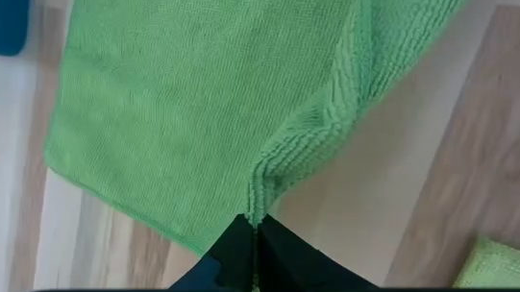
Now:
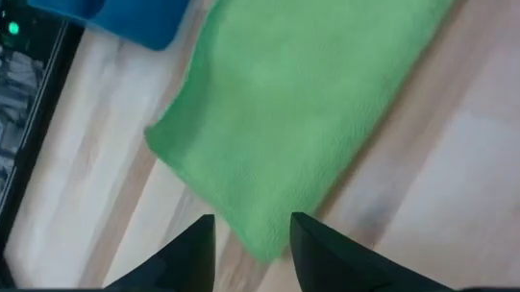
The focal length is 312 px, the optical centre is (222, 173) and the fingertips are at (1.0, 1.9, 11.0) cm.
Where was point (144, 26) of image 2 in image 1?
out of view
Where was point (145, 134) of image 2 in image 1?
[28, 144]
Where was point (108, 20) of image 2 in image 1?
out of view
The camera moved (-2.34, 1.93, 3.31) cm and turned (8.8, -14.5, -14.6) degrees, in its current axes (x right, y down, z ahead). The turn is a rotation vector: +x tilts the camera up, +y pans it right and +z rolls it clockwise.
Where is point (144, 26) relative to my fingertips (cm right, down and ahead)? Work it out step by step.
In image 1: out of view, so can't triangulate
Estimated depth ≈ 24.3 cm
Right of the camera = (x − centre x) × depth ÷ focal length = (144 − 222) × 24.3 ÷ 312 = -6.1 cm
Down from the camera = (y − centre y) × depth ÷ focal length = (26 − 173) × 24.3 ÷ 312 = -11.4 cm
From the fingertips = (right, down, depth) − fingertips = (-6.1, -11.4, 24.3) − (1.0, 1.9, 11.0) = (-7.1, -13.3, 13.3) cm
Would closing now pinch that exact spot? no
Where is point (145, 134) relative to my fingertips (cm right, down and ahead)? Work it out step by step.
In image 1: (28, 144)
Lens distortion: small
Without the rotation = (28, 144) rotated by (-8.8, 14.5, 14.6) degrees = (131, 159)
Shift in y = 159 − 134 = 25 px
Pixels from centre = 159 − 173 = -14 px
Depth = (focal length × move down − pixels from centre × move ahead) ÷ shift = (312 × 1.93 − (-14) × 3.31) ÷ 25 = (602.16 − (-46.34)) ÷ 25 = 648.5 ÷ 25 = 25.9 cm
Right of the camera = (x − centre x) × depth ÷ focal length = (145 − 222) × 25.9 ÷ 312 = -6.4 cm
Down from the camera = (y − centre y) × depth ÷ focal length = (134 − 173) × 25.9 ÷ 312 = -3.2 cm
From the fingertips = (right, down, depth) − fingertips = (-6.4, -3.2, 25.9) − (1.0, 1.9, 11.0) = (-7.4, -5.1, 14.9) cm
Would closing now pinch that exact spot? no
